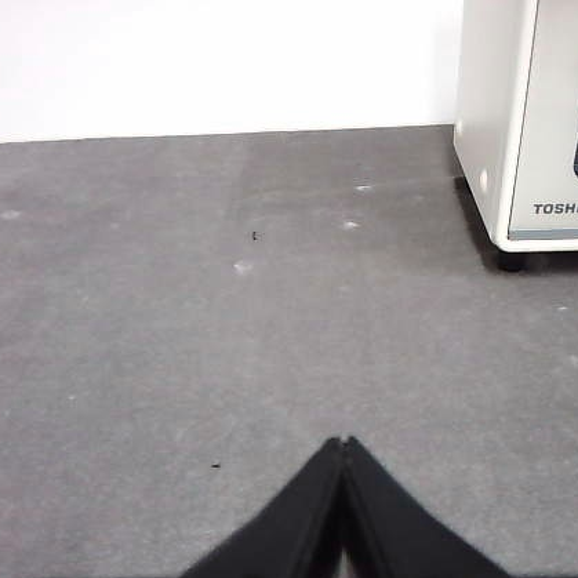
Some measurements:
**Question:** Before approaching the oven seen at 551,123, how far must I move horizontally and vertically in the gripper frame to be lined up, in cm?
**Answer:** 11.6 cm right, then 5.7 cm up.

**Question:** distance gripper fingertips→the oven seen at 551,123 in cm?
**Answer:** 29.6 cm.

